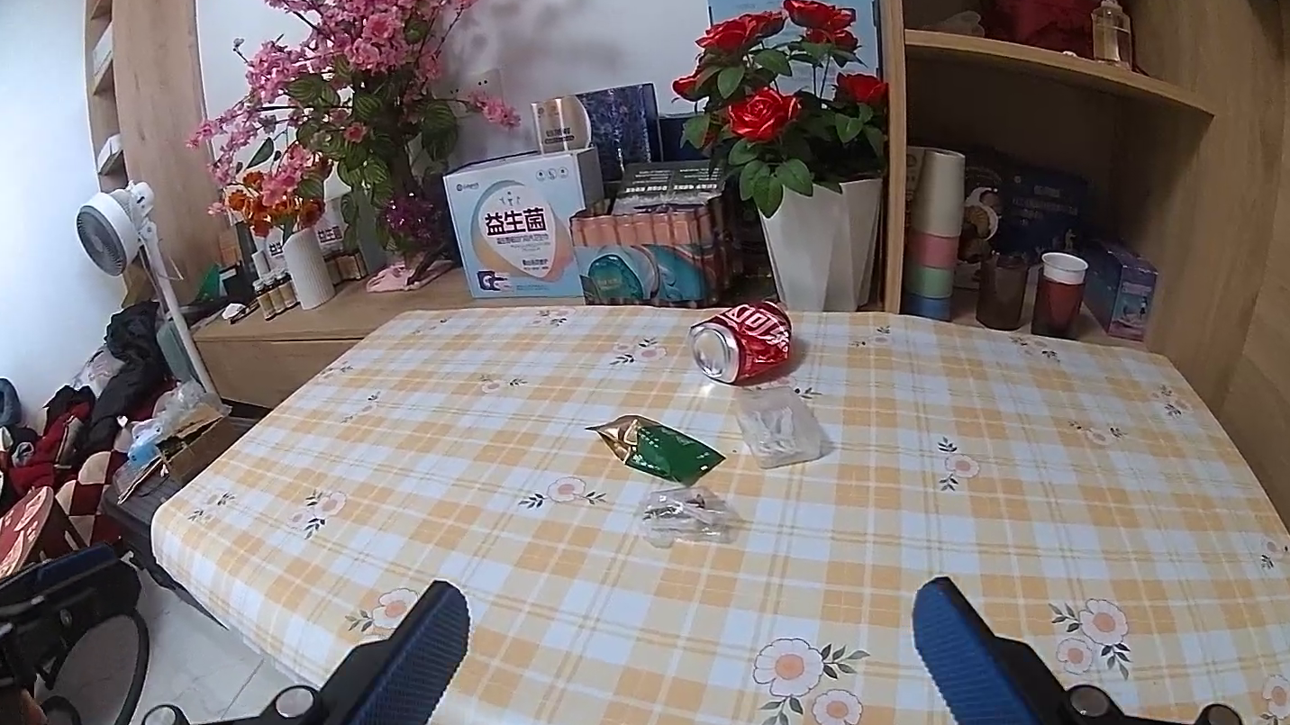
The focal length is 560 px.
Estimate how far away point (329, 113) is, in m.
0.836
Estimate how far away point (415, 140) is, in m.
1.037
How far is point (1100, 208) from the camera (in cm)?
71.1
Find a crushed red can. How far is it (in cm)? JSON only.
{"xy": [739, 344], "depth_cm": 51.5}
